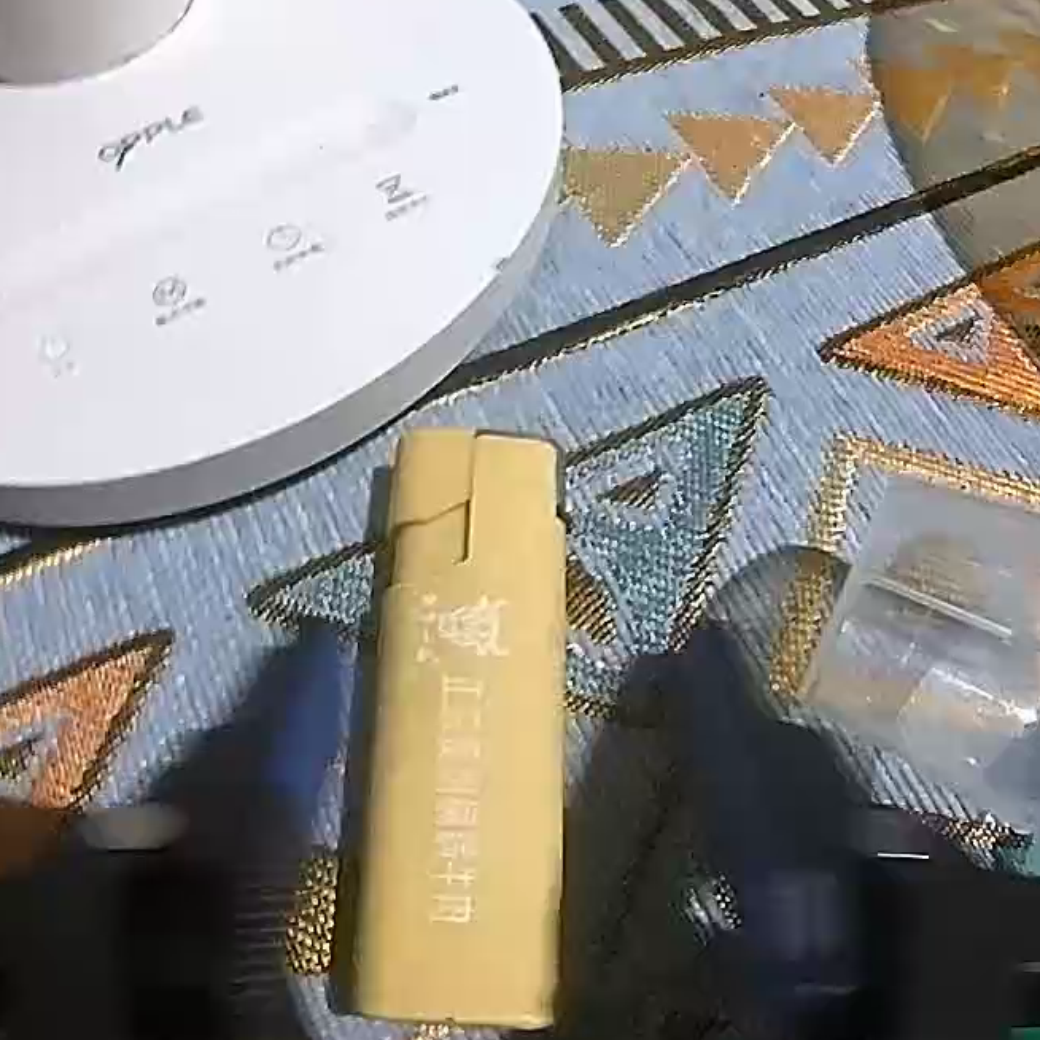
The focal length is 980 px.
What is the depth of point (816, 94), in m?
0.200
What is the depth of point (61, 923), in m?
0.063
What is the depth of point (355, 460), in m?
0.145
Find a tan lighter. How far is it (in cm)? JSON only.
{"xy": [466, 792], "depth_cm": 10.7}
